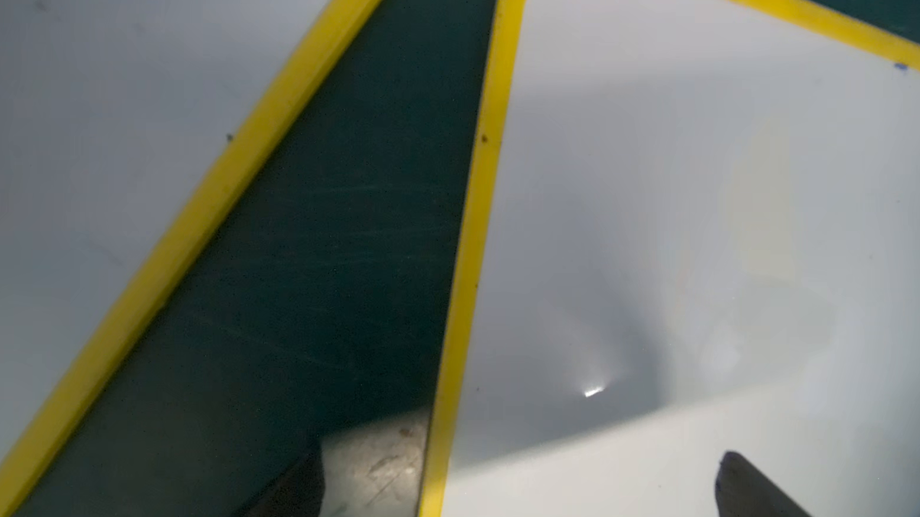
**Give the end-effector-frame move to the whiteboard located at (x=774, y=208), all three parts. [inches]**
Relative to the gripper's fingertips, the whiteboard located at (x=774, y=208) is positioned 2.8 inches right, 1.7 inches up and 1.5 inches forward.

